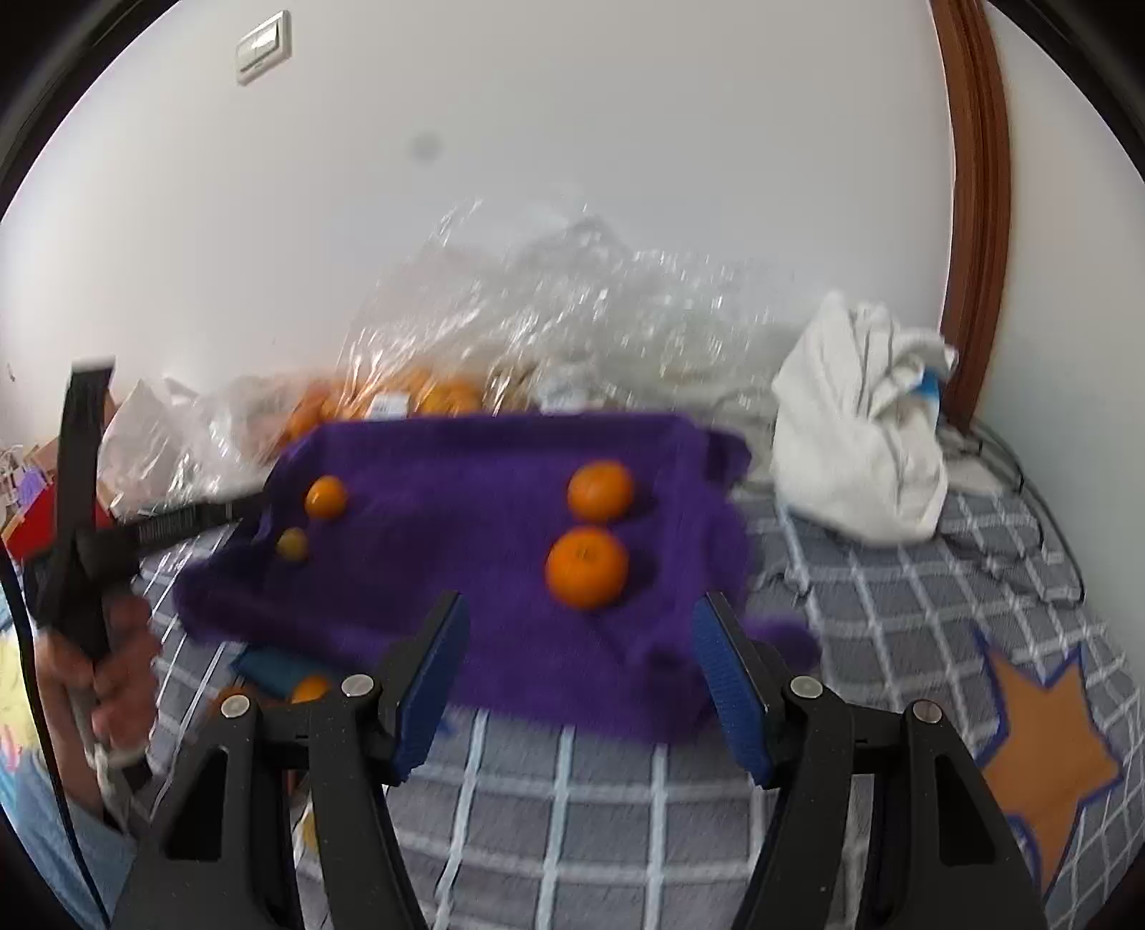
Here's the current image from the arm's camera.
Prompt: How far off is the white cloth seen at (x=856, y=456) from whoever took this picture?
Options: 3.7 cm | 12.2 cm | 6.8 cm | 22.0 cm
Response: 22.0 cm

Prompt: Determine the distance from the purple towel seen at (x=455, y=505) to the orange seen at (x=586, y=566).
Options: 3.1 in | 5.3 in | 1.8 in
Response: 5.3 in

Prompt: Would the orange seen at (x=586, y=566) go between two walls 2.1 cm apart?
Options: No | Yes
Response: No

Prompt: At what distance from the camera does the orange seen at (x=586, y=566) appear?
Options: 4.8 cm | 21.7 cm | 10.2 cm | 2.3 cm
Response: 21.7 cm

